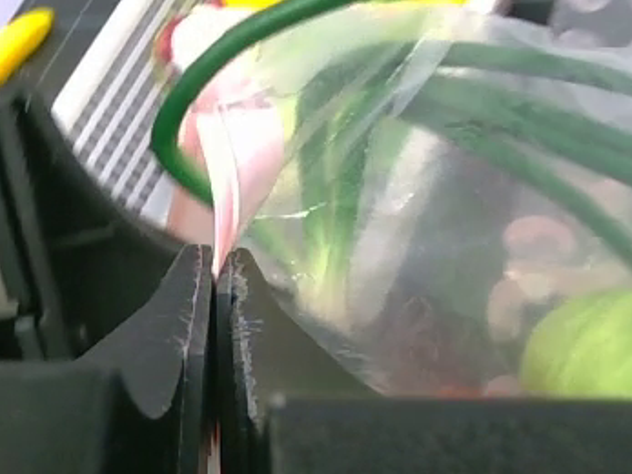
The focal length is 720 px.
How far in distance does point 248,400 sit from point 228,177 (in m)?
0.074

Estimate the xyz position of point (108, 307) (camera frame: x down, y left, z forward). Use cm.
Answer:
(1.7, 5.1, 17.1)

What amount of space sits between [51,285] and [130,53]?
367mm

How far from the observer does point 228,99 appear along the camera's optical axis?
158 millimetres

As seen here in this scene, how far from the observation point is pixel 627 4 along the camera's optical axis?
0.446m

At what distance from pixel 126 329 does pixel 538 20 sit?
430 millimetres

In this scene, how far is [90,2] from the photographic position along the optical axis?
710 mm

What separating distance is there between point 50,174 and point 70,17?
24.82 inches

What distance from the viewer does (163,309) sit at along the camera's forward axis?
0.104 m

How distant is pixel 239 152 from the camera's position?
0.149 metres

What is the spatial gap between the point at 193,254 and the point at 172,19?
40.7 cm

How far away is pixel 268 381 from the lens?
0.081m

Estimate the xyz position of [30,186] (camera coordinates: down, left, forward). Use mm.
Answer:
(-11, 63, 151)

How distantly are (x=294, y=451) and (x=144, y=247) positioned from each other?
14.4cm

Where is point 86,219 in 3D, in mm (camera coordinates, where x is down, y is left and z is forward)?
(-4, 54, 162)

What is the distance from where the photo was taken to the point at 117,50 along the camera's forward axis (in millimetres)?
479

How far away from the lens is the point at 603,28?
17.43 inches

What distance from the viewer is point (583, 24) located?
44.7cm
